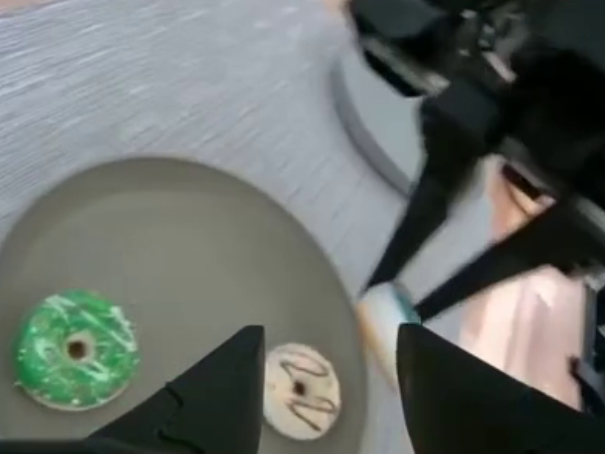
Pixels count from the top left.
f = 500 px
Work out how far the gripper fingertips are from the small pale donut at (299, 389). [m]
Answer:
About 0.158 m.
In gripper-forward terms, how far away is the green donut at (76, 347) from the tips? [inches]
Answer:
About 3.2 in.
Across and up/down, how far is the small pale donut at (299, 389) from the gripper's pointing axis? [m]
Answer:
0.006 m to the left; 0.095 m down.
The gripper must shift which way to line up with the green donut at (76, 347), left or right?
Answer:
Left.
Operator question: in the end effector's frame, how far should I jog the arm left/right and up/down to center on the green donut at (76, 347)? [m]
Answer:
0.096 m to the left; 0.046 m down.
